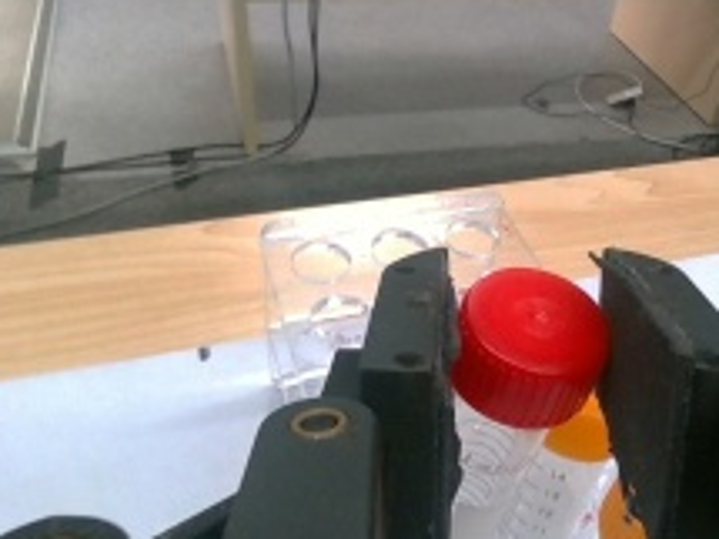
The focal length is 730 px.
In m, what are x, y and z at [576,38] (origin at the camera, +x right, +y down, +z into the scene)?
(0.656, -0.694, 2.149)

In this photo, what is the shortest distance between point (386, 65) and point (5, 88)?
2.956 ft

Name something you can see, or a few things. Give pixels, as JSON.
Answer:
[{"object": "clear plastic centrifuge tube", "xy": [530, 346]}, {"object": "clear acrylic tube rack", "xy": [319, 259]}]

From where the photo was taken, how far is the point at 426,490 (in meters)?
0.076

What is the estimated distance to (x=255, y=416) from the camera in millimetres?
258

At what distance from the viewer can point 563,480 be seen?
0.334 feet

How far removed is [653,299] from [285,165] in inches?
60.13

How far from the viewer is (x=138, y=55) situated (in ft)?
6.364

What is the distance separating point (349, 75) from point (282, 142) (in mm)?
376

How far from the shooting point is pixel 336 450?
6.7 cm

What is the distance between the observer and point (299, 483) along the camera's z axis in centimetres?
6.3

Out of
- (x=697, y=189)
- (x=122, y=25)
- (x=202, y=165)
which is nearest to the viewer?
(x=697, y=189)

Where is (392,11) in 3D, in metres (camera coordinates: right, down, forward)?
(0.108, -0.776, 2.232)

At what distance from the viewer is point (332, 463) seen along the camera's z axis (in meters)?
0.065

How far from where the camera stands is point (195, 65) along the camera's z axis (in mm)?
1913

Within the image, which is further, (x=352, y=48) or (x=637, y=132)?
(x=352, y=48)

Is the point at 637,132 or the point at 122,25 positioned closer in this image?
the point at 637,132

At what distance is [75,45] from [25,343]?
1.849 m
